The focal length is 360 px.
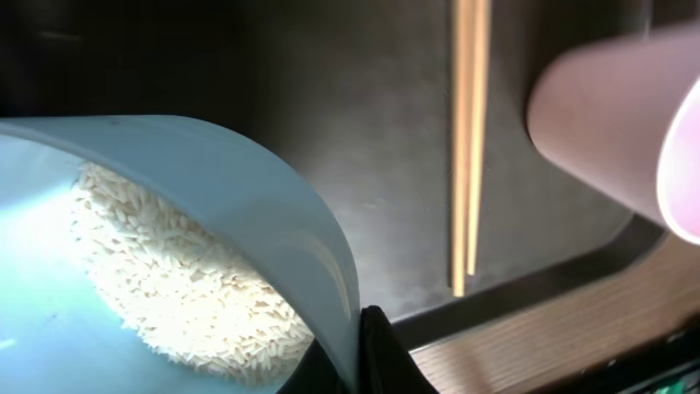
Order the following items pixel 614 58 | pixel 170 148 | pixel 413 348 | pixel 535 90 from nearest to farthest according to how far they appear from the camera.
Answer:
pixel 170 148
pixel 614 58
pixel 535 90
pixel 413 348

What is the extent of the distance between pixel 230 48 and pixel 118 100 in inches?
2.09

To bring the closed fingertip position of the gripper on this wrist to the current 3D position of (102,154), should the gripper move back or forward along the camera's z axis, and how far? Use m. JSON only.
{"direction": "back", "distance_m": 0.036}

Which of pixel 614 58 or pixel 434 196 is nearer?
pixel 614 58

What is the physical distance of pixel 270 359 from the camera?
0.131 metres

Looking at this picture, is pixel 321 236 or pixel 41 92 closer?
pixel 321 236

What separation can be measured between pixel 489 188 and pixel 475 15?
9.0cm

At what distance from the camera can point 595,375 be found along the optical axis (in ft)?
0.898

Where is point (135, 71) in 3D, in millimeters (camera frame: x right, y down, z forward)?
(-92, -54, 150)

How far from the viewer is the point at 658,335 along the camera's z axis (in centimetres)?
27.4

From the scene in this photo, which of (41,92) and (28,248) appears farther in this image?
(41,92)

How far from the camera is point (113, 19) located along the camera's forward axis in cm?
14.2

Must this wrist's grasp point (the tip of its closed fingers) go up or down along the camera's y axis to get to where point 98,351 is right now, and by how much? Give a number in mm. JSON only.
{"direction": "down", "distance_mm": 21}

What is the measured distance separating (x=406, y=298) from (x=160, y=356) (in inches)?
5.32

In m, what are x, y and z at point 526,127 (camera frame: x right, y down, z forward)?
(0.095, -0.038, 0.192)

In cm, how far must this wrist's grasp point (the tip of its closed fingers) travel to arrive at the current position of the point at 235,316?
5.6

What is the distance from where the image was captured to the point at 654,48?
5.07 inches

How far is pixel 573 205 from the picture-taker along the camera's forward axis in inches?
8.50

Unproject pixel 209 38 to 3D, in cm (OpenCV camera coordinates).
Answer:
(-6.1, -6.8, 15.0)

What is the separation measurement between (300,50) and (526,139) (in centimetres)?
12.9

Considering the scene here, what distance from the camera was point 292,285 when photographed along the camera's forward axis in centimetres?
6.6

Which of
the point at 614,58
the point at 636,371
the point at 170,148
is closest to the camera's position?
the point at 170,148

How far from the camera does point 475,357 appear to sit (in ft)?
0.806

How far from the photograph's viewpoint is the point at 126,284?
0.420ft

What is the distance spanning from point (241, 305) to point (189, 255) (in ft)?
0.085

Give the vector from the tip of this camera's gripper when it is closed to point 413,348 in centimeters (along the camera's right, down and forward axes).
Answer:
(3.9, 6.0, 12.5)
